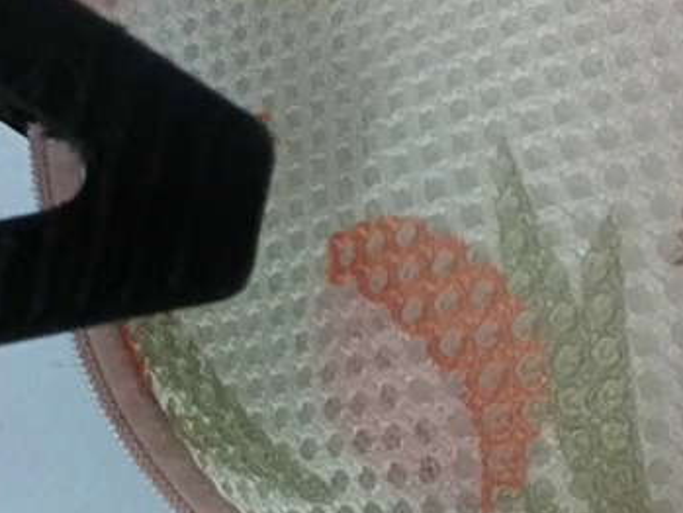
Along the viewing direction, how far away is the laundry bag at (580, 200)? 2.4 in
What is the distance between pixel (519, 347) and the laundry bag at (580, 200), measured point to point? 0.6 in
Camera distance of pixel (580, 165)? 2.4 in
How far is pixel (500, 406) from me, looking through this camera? 2.4 in
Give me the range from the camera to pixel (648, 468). 2.1 in
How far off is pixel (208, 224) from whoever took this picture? 2.1 in
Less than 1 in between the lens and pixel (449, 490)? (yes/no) No
